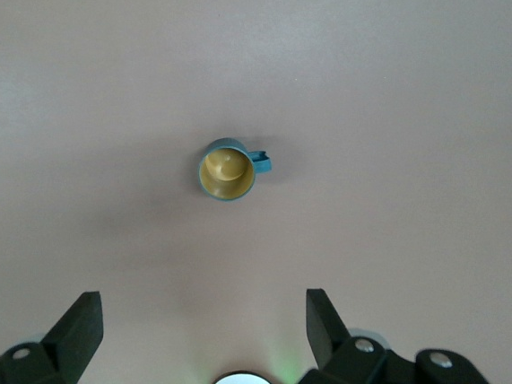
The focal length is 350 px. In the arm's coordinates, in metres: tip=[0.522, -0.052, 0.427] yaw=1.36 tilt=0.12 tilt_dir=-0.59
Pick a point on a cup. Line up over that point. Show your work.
Cup: at (227, 169)
Where the gripper would land: (229, 149)
Error right in the image ≈ -0.003 m
Error up in the image ≈ -0.033 m
Image right, in the arm's axes = (cos(yaw), sin(yaw)) = (cos(1.36), sin(1.36)) = (0.209, 0.978)
Image up, in the arm's axes = (-sin(yaw), cos(yaw)) = (-0.978, 0.209)
Move = error right × image right + error up × image up = -0.003 × (0.209, 0.978) + (-0.033) × (-0.978, 0.209) = (0.032, -0.010) m
New position = tip + move = (0.522, -0.052) + (0.032, -0.010) = (0.554, -0.062) m
Distance to move = √(0.032² + (-0.010)²) = 0.034 m
Lined up before moving (within 0.02 m)? 0.034 ≥ 0.02, so no
